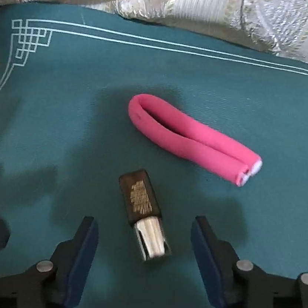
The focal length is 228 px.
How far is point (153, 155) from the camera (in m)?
0.177
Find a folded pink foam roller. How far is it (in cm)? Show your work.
Pixel: (193, 137)
Endpoints: (182, 158), (201, 123)
Size in the image = sqrt((201 - 182)^2 + (158 - 123)^2) = 40 px
Actual size: about 3.0 cm
Distance = focal length * actual size / size in the image = 228 * 3.0 / 40 = 17.1 cm
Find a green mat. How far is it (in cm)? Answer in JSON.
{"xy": [297, 244], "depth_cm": 11.5}
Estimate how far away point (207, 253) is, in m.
0.086
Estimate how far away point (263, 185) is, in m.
0.146
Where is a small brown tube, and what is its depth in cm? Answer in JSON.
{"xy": [139, 202], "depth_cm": 13.4}
